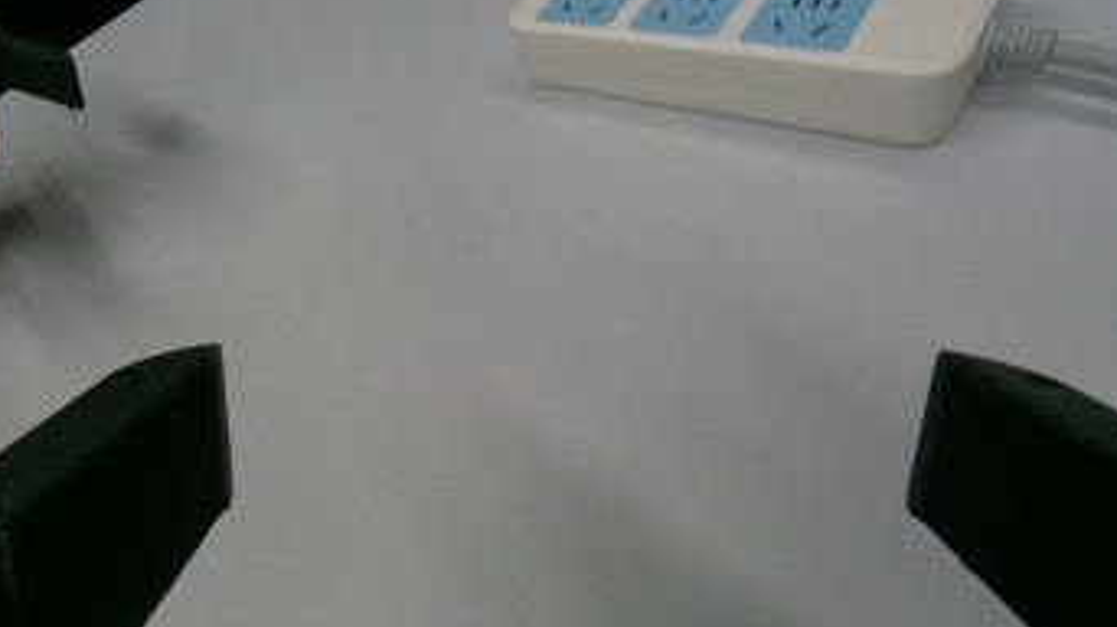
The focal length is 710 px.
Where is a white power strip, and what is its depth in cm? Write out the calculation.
Pixel: (814, 34)
Edge pixels: (514, 35), (984, 43)
Apparent size = √((984 - 514)² + (43 - 35)²) = 470 px
True size ≈ 15.9 cm
Distance = focal length · true size / apparent size = 710 · 15.9 / 470 = 24.0 cm
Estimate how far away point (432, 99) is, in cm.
32.3
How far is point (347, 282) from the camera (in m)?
0.27
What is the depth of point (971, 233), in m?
0.20
